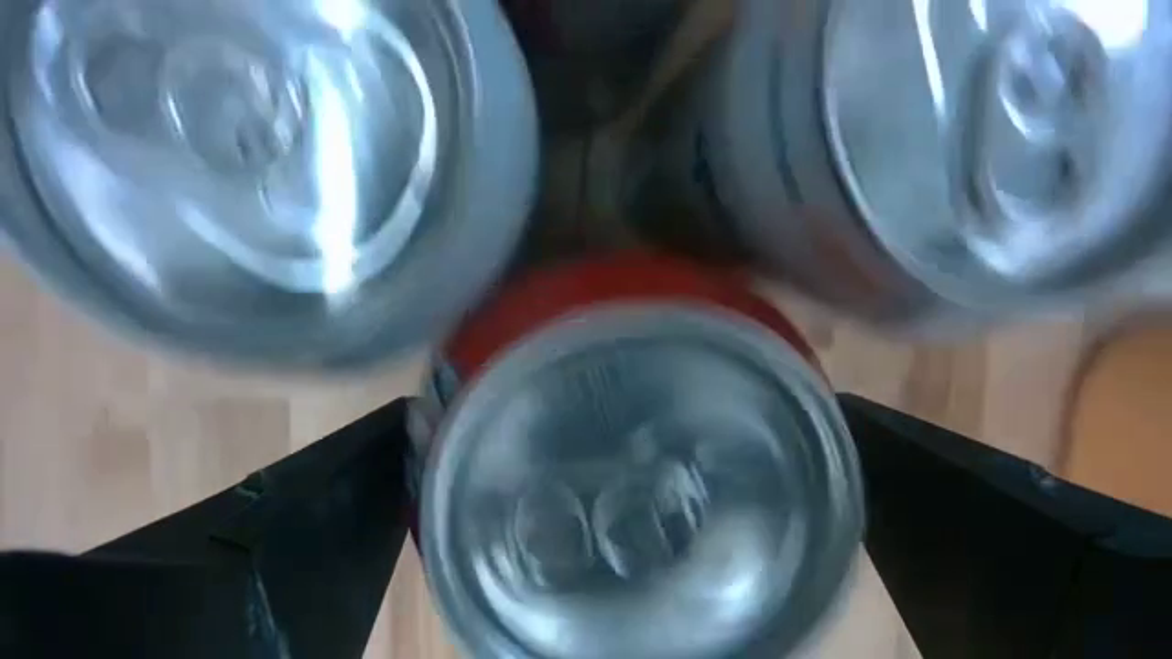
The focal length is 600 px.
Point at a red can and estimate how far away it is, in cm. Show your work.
Pixel: (641, 515)
Endpoints: (428, 460), (852, 453)
Span in the image = √((852 − 428)² + (460 − 453)²) = 424 px
Actual span ≈ 5.1 cm
Distance from the camera = focal length × actual span / span in the image = 600 × 5.1 / 424 = 7.2 cm
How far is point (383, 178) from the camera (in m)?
0.07
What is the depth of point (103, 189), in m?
0.06
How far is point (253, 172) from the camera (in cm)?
6.3
